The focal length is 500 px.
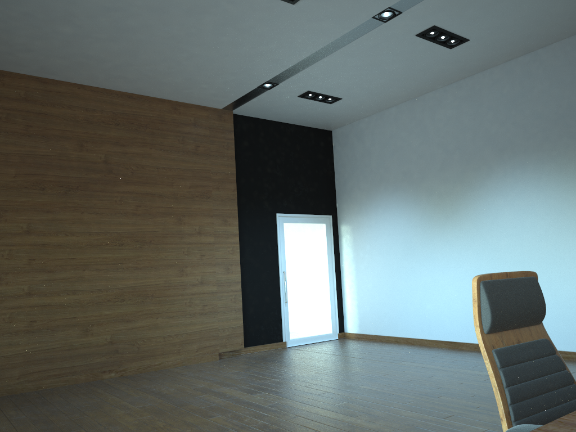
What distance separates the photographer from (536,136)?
19.9 ft

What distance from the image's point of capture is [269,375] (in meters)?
5.82

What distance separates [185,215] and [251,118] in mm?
2053

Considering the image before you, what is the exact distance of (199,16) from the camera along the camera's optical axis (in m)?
4.86

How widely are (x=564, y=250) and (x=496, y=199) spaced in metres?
1.06

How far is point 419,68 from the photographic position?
6.42 m

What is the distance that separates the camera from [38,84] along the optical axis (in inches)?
237

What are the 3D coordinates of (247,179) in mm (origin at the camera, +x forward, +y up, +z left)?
(7828, 941, 641)

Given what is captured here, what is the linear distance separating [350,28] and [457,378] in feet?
12.5

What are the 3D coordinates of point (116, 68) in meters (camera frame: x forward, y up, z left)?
(5.93, 2.03, 2.04)

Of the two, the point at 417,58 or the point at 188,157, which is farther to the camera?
the point at 188,157

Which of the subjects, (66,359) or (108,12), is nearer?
(108,12)

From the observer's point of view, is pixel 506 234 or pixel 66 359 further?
pixel 506 234

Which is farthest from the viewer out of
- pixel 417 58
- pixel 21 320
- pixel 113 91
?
pixel 113 91

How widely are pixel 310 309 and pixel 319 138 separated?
2.99 metres

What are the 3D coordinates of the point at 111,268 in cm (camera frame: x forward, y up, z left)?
(634, -38, 225)

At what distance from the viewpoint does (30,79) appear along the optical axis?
597cm

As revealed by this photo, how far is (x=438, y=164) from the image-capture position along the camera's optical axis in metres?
7.20

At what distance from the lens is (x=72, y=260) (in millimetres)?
6074

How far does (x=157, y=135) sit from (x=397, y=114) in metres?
3.67

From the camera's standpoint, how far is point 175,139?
23.1 ft

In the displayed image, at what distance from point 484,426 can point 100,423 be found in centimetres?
306

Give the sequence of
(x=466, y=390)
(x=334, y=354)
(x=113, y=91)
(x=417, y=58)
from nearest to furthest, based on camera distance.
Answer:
1. (x=466, y=390)
2. (x=417, y=58)
3. (x=113, y=91)
4. (x=334, y=354)
